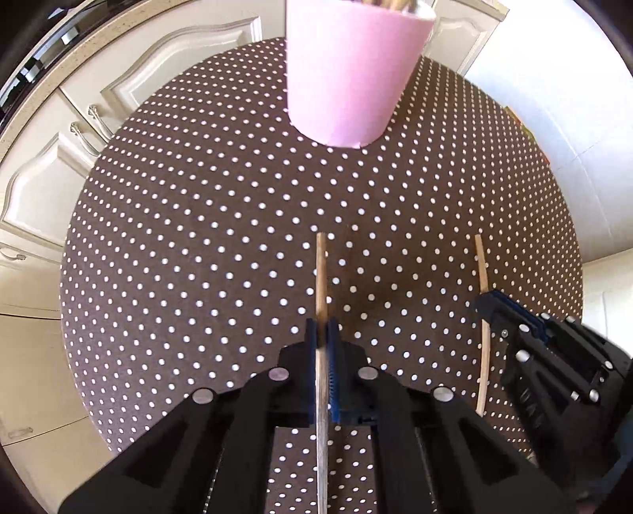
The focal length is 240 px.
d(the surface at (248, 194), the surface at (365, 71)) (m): 0.098
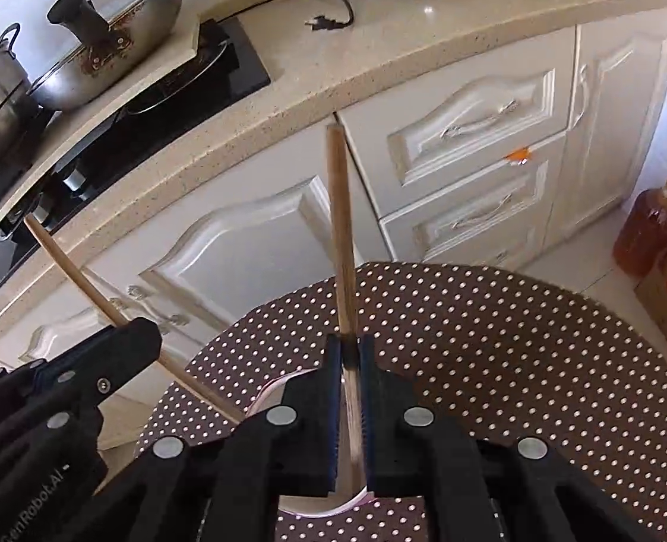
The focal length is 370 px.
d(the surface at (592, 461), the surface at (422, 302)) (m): 0.196
